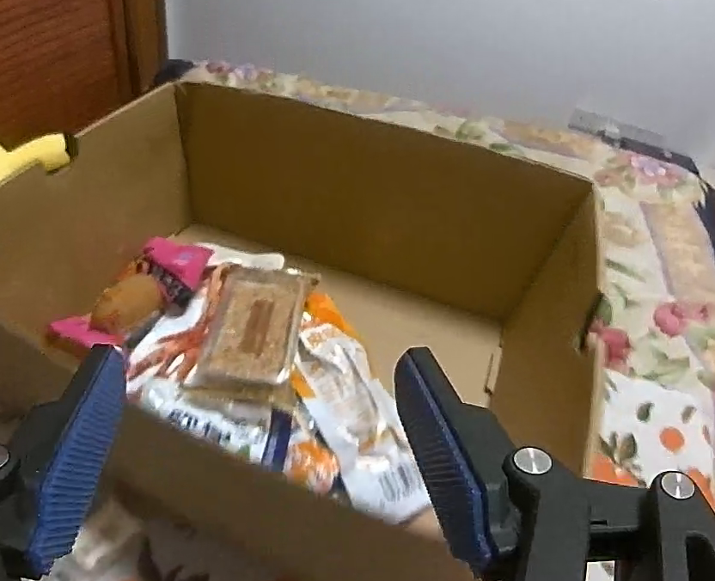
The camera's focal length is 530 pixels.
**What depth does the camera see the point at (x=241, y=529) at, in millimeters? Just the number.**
201

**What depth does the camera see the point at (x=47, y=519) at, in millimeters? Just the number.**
68

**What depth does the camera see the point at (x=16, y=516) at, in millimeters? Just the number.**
64

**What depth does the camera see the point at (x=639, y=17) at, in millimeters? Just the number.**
1567

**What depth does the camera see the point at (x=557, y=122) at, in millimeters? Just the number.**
1943

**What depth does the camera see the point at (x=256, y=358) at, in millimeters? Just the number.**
288

